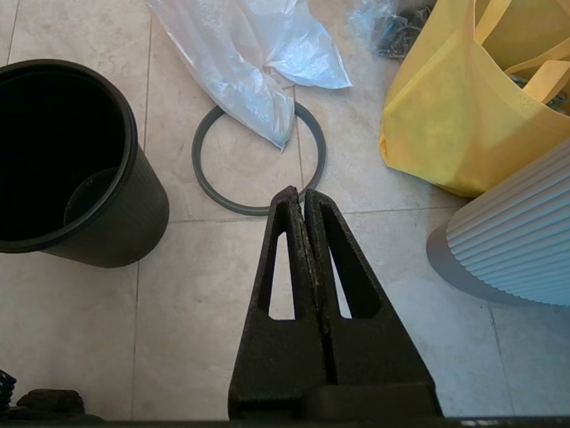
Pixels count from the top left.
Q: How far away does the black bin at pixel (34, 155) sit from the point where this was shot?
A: 58.9 centimetres.
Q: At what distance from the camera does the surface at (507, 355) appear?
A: 65.2 centimetres.
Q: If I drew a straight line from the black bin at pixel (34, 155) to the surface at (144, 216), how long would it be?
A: 21.0 centimetres.
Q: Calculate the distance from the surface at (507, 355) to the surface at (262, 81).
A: 63.0 centimetres.
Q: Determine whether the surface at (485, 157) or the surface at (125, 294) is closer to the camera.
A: The surface at (485, 157).
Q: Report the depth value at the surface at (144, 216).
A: 56.5 centimetres.
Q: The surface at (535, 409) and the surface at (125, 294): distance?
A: 70.1 centimetres.
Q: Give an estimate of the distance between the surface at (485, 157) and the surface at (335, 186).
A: 26.6 centimetres.
